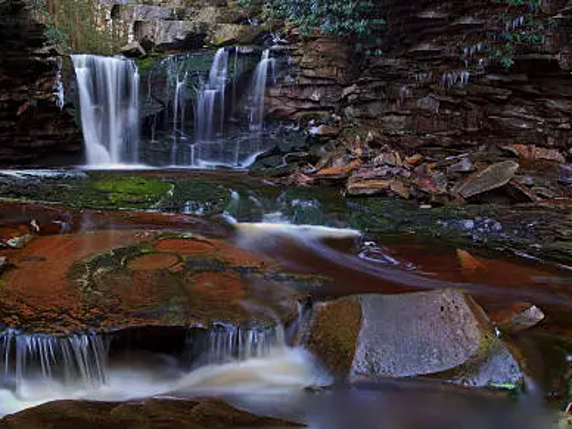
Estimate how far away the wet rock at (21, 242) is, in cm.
694.7
